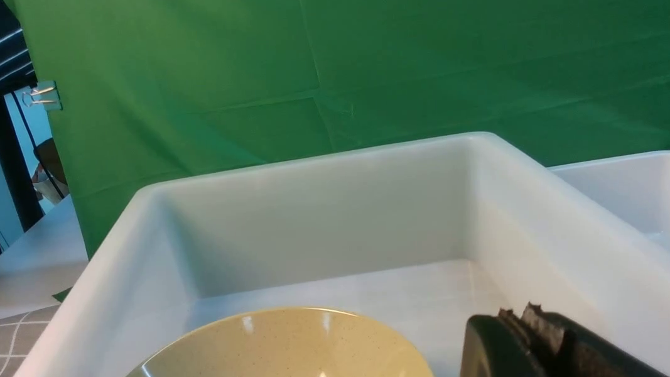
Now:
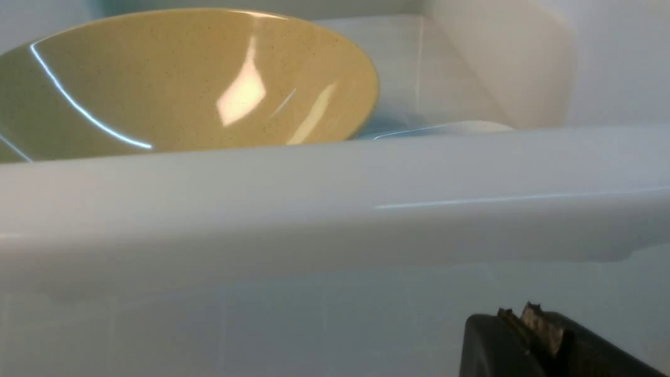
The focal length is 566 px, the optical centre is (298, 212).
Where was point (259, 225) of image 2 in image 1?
out of view
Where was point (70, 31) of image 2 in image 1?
[175, 345]
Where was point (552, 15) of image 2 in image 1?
[586, 296]
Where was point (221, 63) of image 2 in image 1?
[299, 355]
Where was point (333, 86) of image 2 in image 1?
out of view
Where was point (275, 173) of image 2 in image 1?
out of view
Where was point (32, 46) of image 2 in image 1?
[144, 366]
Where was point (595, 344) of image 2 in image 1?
on the gripper
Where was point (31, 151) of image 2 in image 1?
out of view
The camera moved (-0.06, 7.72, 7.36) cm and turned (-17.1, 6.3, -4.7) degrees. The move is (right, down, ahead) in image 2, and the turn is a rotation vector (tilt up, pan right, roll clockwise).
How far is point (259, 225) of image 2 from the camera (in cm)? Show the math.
In image 1: out of view, so can't triangulate
Estimated depth ≈ 12.7 cm
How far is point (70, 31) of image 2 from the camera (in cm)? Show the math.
In image 1: (175, 345)
Lens distortion: small
Without the rotation = (175, 345) rotated by (17.1, -6.3, 4.7) degrees = (107, 162)
Disparity in y = 162 - 31 = 131 px
Pixels from centre = 162 - 212 = -50 px
Depth = (focal length * move down - pixels from centre * move ahead) / disparity = (566 * 7.72 - (-50) * 7.36) / 131 = (4369.52 - (-368)) / 131 = 4737.52 / 131 = 36.2 cm
